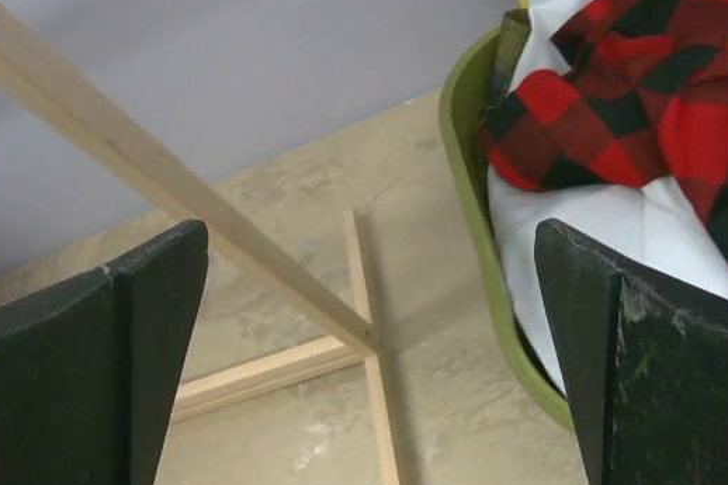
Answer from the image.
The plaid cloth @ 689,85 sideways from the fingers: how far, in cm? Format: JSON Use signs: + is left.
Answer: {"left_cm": -15.5}
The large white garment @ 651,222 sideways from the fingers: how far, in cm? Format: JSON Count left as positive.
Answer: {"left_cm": -13.9}
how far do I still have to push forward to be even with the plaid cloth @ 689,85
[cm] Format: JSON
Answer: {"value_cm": 12.0}
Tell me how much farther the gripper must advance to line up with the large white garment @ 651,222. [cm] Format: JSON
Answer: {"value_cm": 7.0}
